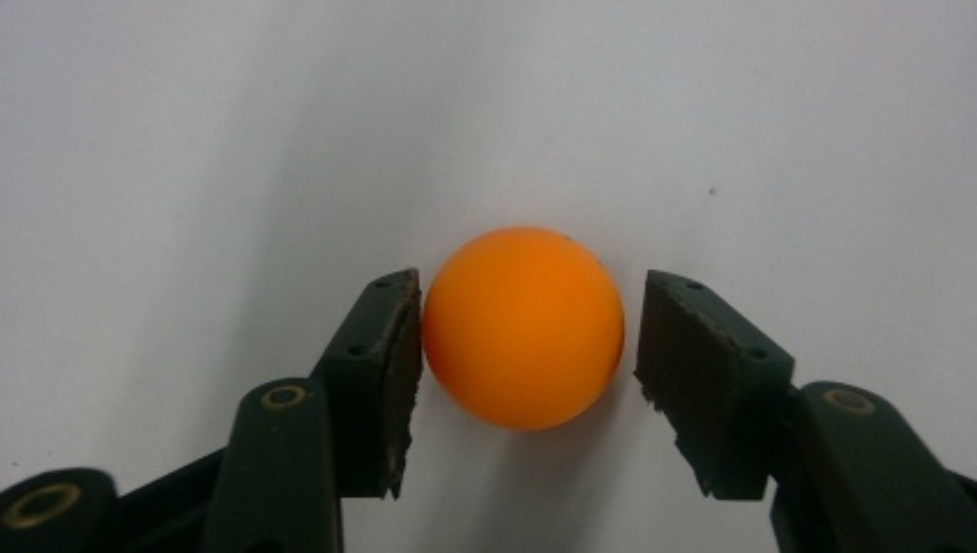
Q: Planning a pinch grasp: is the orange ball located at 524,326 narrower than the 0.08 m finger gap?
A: yep
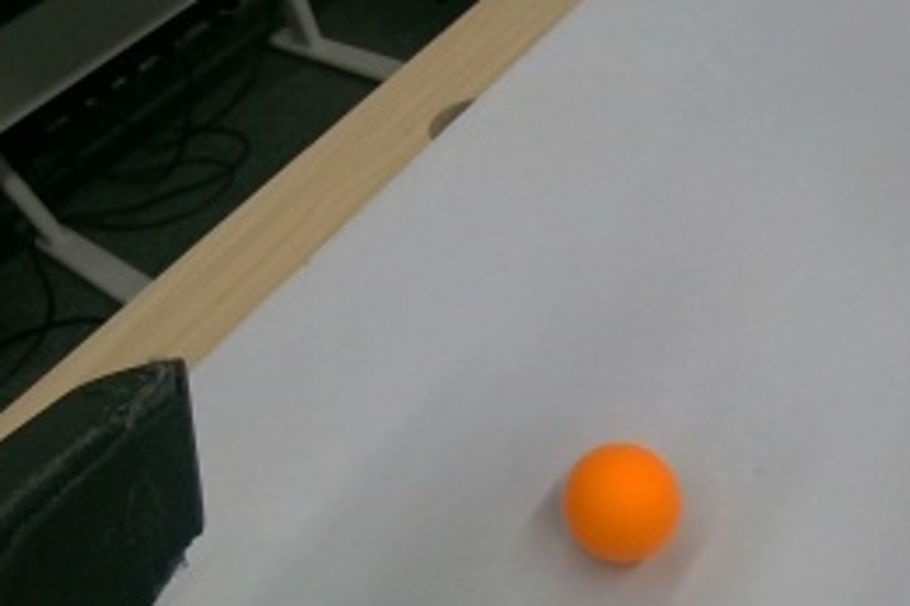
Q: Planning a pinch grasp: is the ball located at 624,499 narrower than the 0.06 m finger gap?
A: yep
